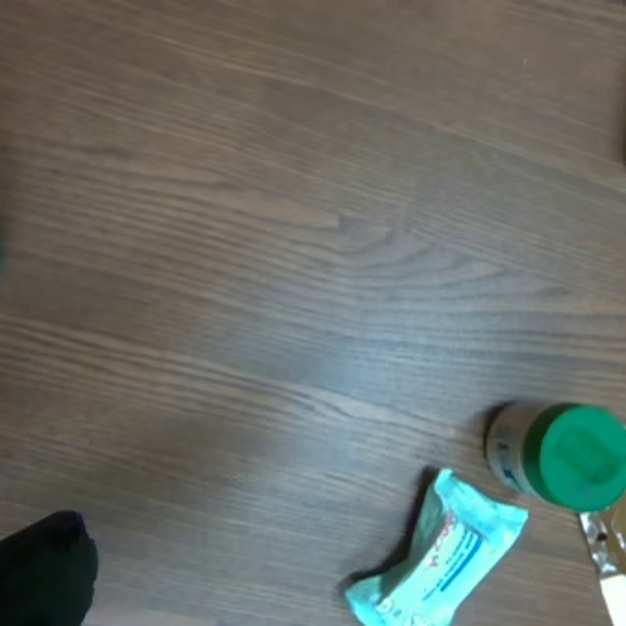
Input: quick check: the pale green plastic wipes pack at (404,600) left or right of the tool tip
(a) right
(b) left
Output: (a)
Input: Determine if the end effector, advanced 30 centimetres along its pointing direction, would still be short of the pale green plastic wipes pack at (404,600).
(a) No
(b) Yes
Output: (a)
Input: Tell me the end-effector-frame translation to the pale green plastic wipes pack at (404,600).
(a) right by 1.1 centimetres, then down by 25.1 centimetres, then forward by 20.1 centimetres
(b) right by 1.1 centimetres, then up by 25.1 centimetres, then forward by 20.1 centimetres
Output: (a)
